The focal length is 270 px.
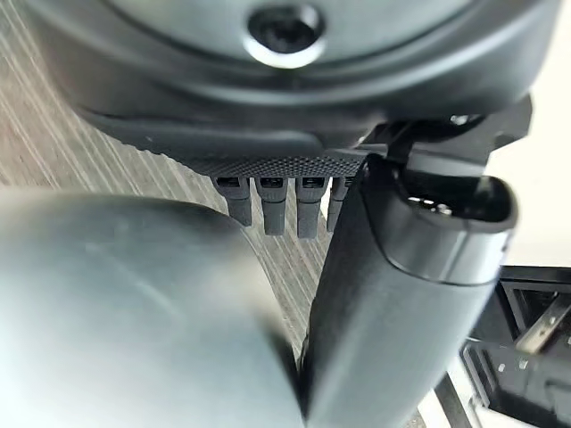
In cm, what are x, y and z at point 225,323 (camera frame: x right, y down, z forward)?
(-1.9, 2.5, 7.0)

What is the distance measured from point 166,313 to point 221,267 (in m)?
0.021

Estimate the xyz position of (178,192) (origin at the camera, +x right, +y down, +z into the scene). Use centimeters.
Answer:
(-23.0, -6.3, 52.1)

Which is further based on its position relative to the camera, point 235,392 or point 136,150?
point 136,150

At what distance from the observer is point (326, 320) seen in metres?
0.070

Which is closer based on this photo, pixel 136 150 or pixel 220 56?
pixel 220 56

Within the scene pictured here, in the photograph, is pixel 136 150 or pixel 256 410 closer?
pixel 256 410

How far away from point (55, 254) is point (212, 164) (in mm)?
49

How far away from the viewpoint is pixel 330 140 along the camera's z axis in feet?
0.201

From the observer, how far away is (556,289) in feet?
1.061

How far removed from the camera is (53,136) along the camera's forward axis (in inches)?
19.23

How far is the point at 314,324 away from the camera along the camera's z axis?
7.5 cm

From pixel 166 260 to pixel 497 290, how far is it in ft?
1.535

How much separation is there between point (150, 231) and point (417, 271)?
66mm

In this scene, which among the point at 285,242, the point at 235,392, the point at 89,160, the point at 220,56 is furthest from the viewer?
the point at 285,242

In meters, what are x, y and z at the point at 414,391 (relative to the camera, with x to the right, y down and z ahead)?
(0.030, 0.043, 0.070)

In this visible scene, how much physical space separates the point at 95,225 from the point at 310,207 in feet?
0.355

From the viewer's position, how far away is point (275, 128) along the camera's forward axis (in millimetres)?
56

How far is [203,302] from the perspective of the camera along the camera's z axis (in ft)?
0.225

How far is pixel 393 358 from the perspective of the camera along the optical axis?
0.211ft

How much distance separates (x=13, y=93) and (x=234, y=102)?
69.1 cm

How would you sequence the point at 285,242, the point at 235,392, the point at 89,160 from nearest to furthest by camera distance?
the point at 235,392 → the point at 89,160 → the point at 285,242

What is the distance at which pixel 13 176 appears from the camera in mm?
475
